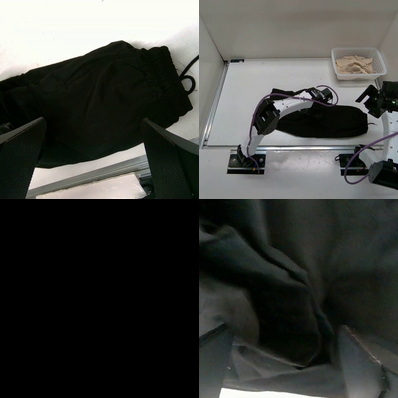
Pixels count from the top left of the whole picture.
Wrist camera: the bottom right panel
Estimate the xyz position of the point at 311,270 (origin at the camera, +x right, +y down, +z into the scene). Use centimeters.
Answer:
(0.8, -1.8, 14.8)

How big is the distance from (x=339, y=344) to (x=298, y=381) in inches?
2.50

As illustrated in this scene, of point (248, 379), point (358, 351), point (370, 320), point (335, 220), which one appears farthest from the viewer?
point (248, 379)

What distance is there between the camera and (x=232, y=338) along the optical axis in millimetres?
152

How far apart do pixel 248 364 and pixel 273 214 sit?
0.363 ft

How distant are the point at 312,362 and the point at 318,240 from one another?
0.085m

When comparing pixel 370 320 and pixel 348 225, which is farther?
pixel 370 320

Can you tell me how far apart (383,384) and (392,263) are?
0.090 m

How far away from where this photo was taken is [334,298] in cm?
16.5

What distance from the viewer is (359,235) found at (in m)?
0.138

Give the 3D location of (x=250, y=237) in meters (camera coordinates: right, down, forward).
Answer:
(-0.026, -0.033, 0.125)

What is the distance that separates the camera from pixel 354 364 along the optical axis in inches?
4.41

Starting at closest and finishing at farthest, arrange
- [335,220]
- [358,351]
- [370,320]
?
1. [358,351]
2. [335,220]
3. [370,320]

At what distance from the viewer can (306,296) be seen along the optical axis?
0.485 ft

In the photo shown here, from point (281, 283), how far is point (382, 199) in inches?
2.85

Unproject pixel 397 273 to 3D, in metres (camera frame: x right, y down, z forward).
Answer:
(0.062, -0.016, 0.146)

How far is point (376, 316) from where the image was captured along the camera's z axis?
157 mm

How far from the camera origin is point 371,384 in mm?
88

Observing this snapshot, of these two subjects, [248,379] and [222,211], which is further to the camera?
[248,379]

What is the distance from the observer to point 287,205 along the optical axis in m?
0.123

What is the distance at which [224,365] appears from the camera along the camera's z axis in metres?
0.134

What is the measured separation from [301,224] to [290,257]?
2.0 centimetres

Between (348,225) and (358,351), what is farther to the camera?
(348,225)
